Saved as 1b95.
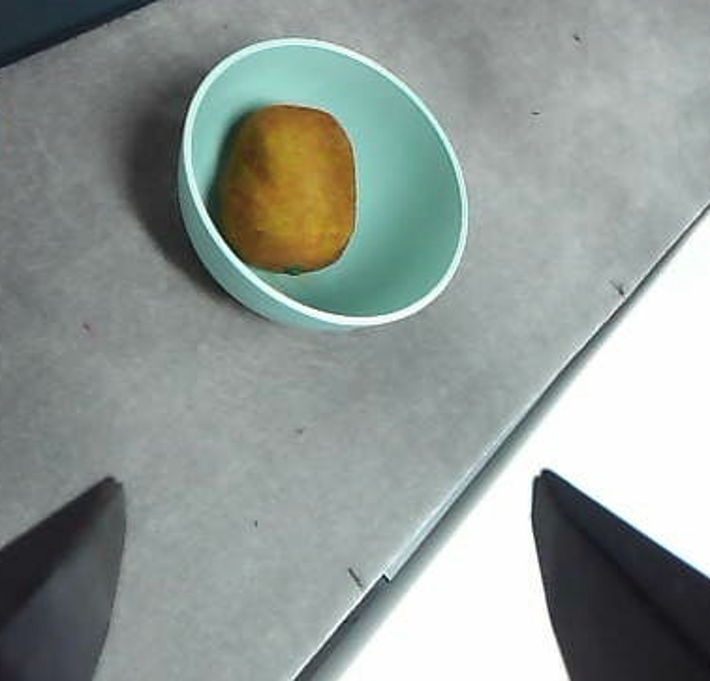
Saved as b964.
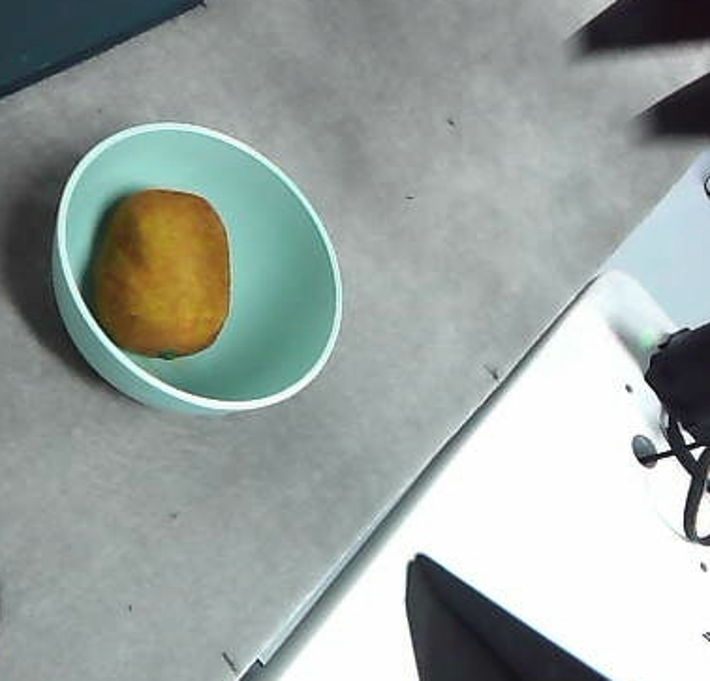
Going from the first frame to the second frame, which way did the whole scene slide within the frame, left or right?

left

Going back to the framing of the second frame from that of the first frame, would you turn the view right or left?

right

